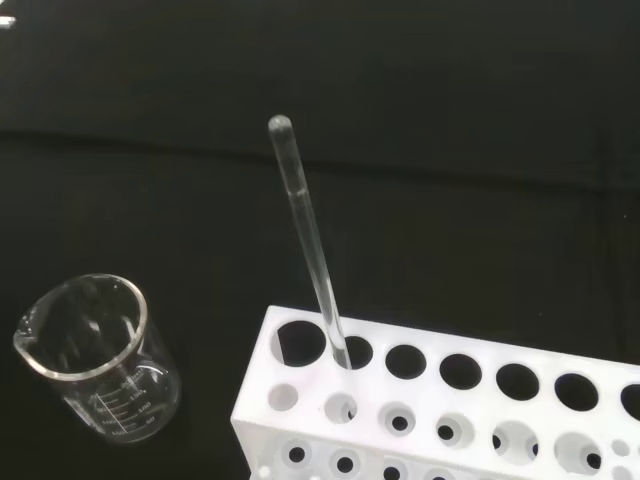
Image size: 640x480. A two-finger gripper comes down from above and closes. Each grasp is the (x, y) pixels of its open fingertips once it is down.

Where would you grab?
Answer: [[23, 394], [165, 307]]

